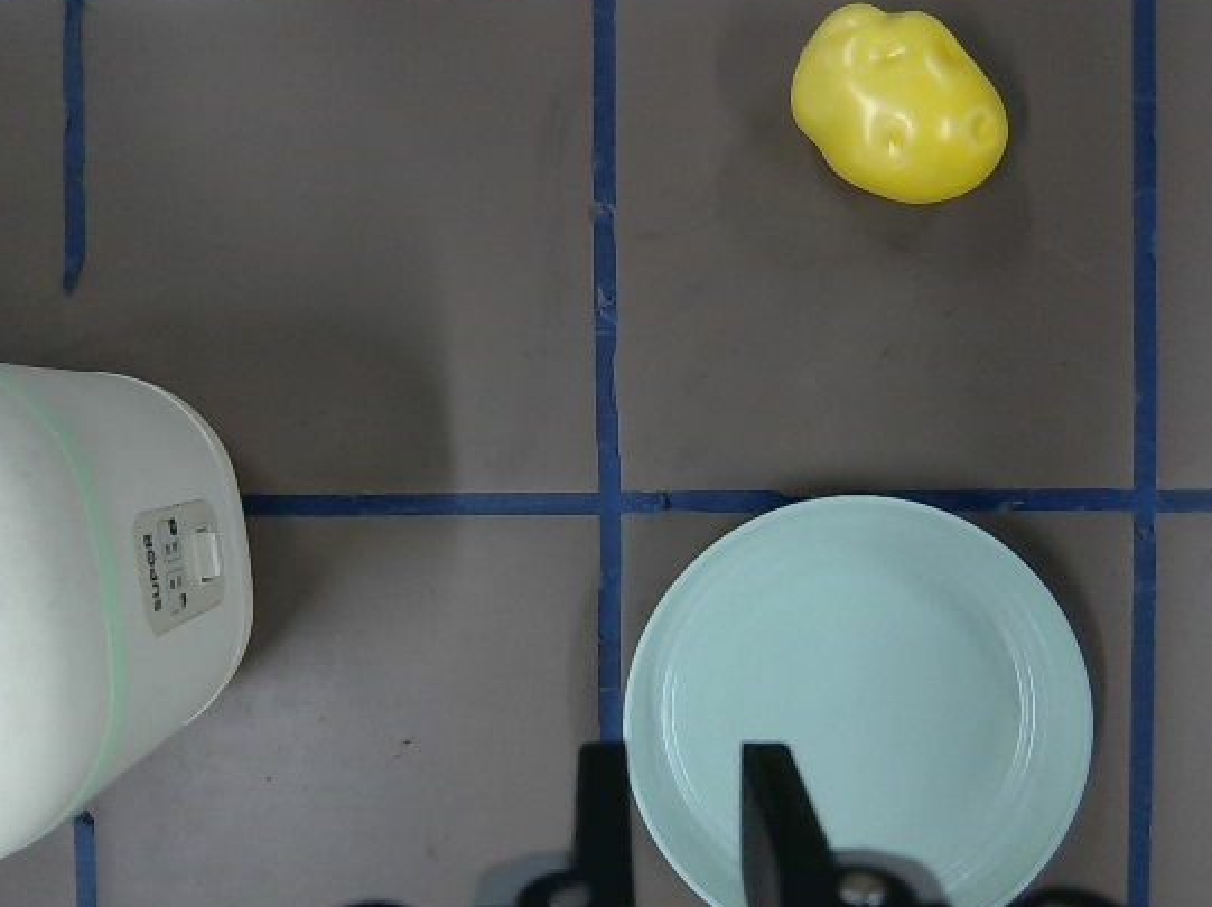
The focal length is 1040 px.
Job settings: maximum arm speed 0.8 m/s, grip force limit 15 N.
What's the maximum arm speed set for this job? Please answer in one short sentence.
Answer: The maximum arm speed is 0.8 m/s.
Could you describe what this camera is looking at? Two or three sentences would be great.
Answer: The camera looks down at a brownish-grey surface marked with a grid of blue lines. A white appliance with a green stripe and a SUPOR label is partly in view at the left, a lumpy yellow object lies at the upper right, and a round pale blue-green plate is at the lower right. Two dark gripper fingers reach in from the bottom edge.
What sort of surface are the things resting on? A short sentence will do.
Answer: They rest on a flat brownish-grey surface marked with blue lines.
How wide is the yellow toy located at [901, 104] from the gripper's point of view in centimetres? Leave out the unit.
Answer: 9.4
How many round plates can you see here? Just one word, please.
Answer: One
